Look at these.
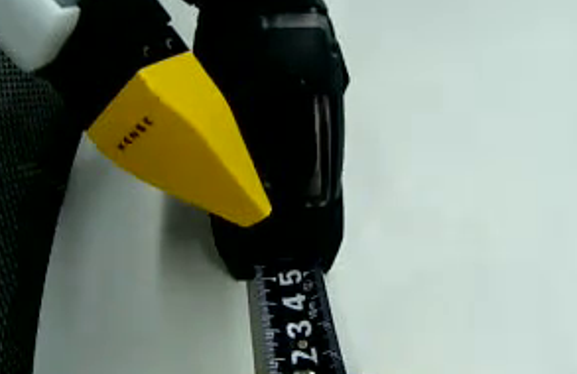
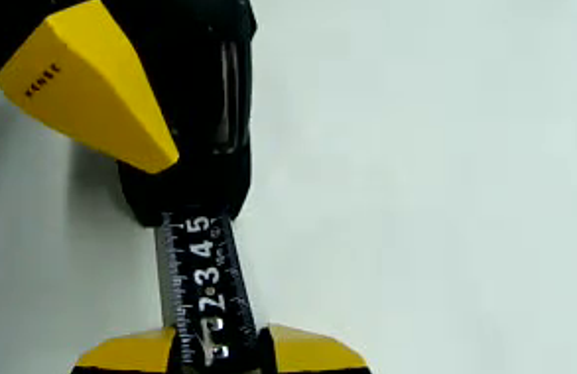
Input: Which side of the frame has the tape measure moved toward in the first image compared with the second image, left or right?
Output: right
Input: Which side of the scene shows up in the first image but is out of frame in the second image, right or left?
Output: left
